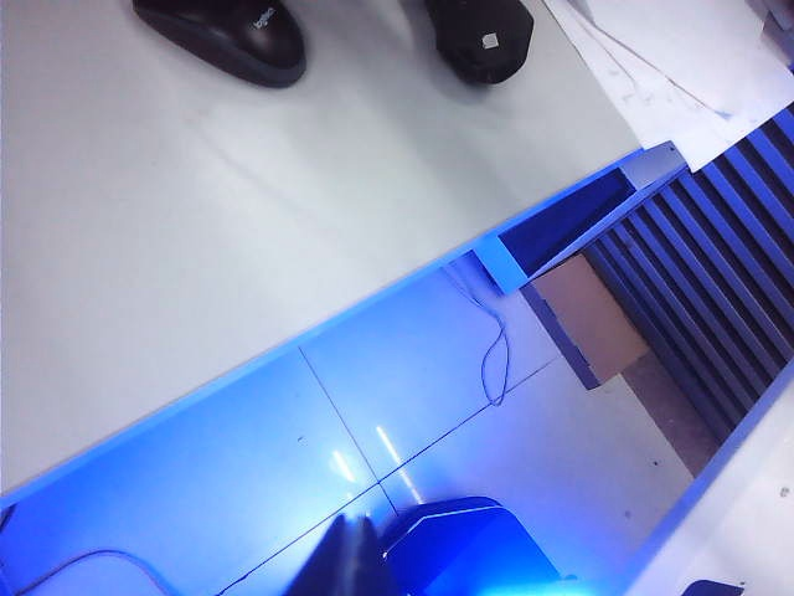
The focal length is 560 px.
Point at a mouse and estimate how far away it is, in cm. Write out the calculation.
Pixel: (484, 36)
Edge pixels: (436, 42), (529, 42)
Apparent size = 529 − 436 = 93 px
True size ≈ 6.6 cm
Depth = focal length × true size ÷ apparent size = 560 × 6.6 ÷ 93 = 39.7 cm
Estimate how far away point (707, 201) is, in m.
1.082
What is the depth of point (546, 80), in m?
0.456
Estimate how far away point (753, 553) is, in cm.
34.7
